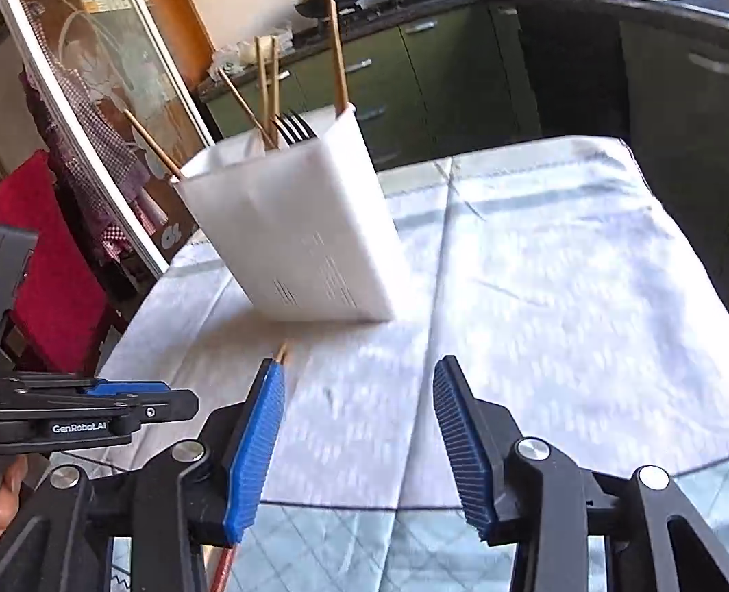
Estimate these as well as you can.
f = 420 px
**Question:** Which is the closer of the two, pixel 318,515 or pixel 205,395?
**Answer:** pixel 318,515

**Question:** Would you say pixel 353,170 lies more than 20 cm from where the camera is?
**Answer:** Yep.

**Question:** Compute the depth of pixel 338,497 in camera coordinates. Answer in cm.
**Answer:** 23.7

